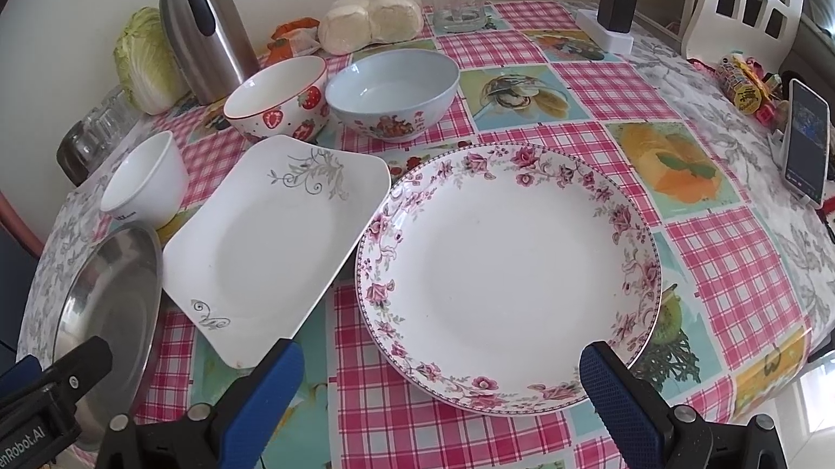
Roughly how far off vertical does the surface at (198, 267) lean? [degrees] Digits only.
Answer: 62
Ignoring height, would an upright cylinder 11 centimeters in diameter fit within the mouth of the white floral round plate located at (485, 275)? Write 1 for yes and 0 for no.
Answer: 1
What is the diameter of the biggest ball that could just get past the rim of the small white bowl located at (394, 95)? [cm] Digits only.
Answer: 11
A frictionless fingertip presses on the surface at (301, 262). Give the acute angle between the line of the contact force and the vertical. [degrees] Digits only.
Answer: 3
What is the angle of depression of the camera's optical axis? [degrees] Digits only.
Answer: 54
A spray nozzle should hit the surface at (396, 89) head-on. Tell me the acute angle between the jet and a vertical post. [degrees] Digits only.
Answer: 10
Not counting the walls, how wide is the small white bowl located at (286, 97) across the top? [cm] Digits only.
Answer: 11
